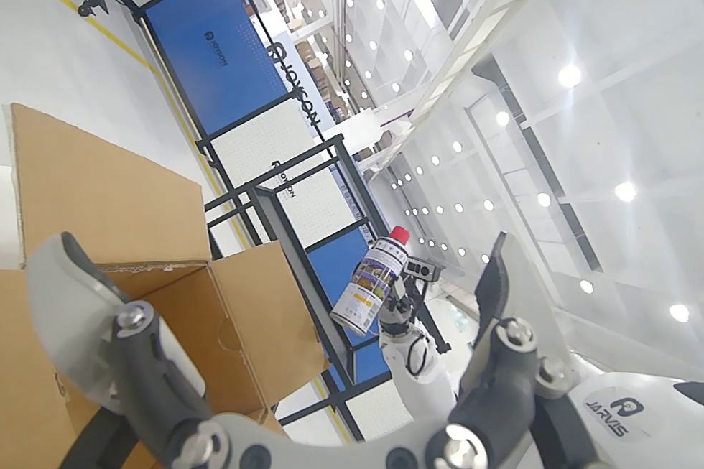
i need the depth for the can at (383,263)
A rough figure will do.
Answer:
~56 cm
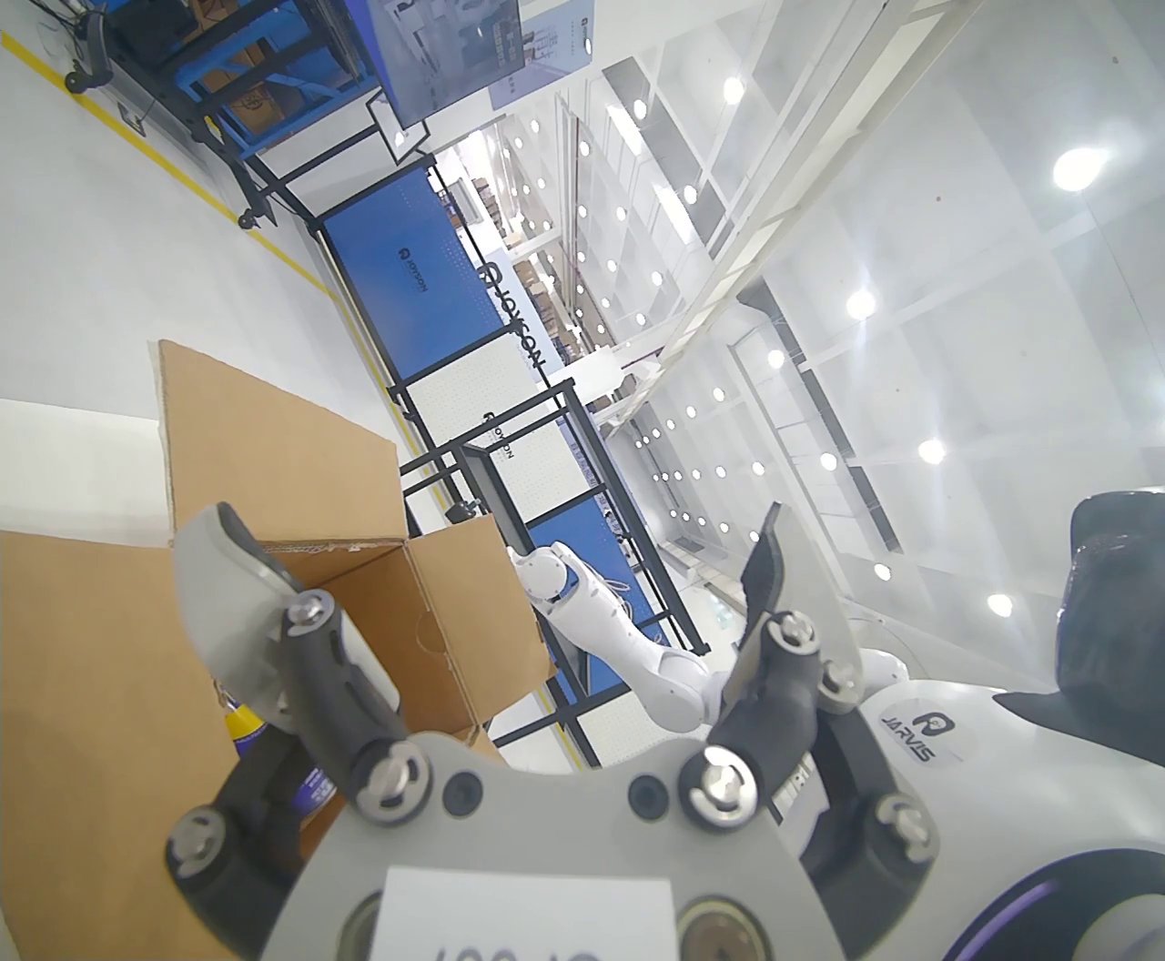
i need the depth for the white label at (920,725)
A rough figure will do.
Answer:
~40 cm
